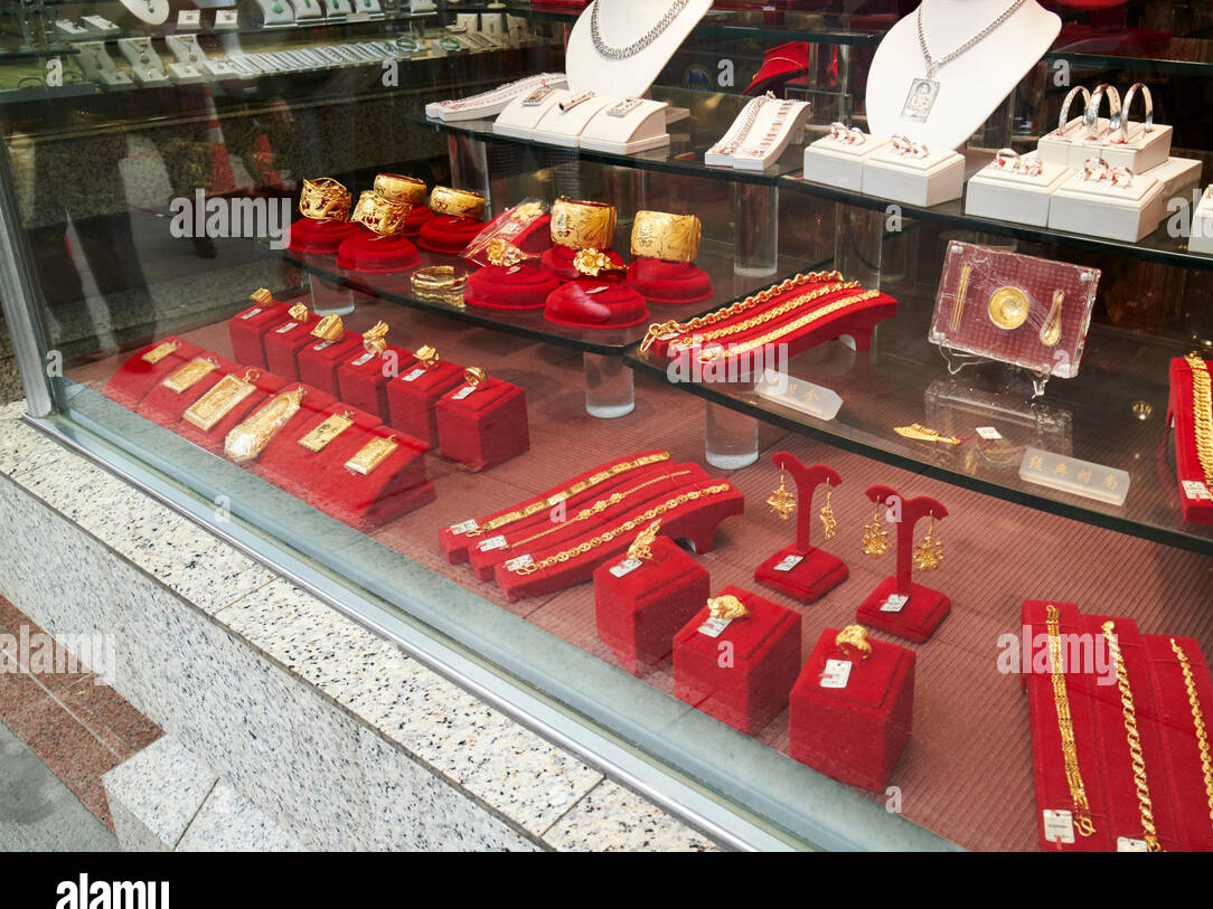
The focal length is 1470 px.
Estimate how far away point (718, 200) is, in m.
1.344
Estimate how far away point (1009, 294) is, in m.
1.035
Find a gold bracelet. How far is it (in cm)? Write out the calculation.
Pixel: (1066, 728)
Edges: (1046, 606), (1084, 835)
Apparent size = √((1084 − 1046)² + (835 − 606)²) = 232 px
Actual size ≈ 14.2 cm
Depth = focal length × actual size ÷ apparent size = 1470 × 14.2 ÷ 232 = 90.0 cm
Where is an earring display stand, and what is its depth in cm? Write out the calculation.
Pixel: (900, 588)
Edges: (903, 637), (906, 500)
Apparent size = √((906 − 903)² + (637 − 500)²) = 137 px
Actual size ≈ 9.8 cm
Depth = focal length × actual size ÷ apparent size = 1470 × 9.8 ÷ 137 = 105.2 cm
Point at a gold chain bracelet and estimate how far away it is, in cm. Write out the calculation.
Pixel: (1134, 738)
Edges: (1110, 622), (1154, 849)
Apparent size = √((1154 − 1110)² + (849 − 622)²) = 231 px
Actual size ≈ 13.8 cm
Depth = focal length × actual size ÷ apparent size = 1470 × 13.8 ÷ 231 = 87.8 cm
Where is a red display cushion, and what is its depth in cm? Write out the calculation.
Pixel: (853, 715)
Edges: (835, 778), (873, 641)
Apparent size = √((873 − 835)² + (778 − 641)²) = 142 px
Actual size ≈ 8.9 cm
Depth = focal length × actual size ÷ apparent size = 1470 × 8.9 ÷ 142 = 92.1 cm
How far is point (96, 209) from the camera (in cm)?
146.0
